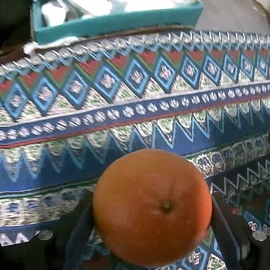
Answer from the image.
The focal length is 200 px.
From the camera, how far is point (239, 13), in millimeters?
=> 1078mm.
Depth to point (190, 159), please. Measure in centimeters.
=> 21.1cm.
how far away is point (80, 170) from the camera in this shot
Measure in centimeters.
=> 19.0cm.
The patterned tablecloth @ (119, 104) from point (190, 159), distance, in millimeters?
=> 98mm.
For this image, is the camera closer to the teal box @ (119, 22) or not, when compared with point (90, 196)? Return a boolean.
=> False
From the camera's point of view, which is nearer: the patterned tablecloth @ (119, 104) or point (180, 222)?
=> Point (180, 222).
